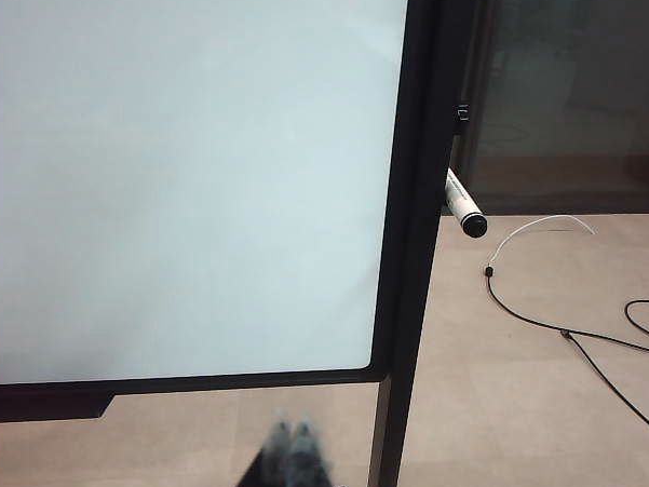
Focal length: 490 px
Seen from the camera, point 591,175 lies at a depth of 228.0 centimeters.
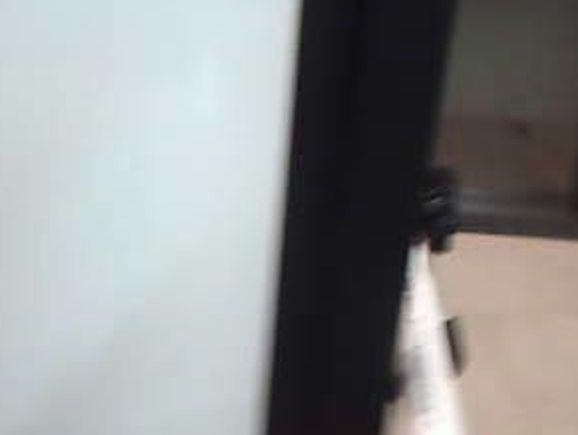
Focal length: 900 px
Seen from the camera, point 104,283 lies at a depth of 26.6 centimeters.
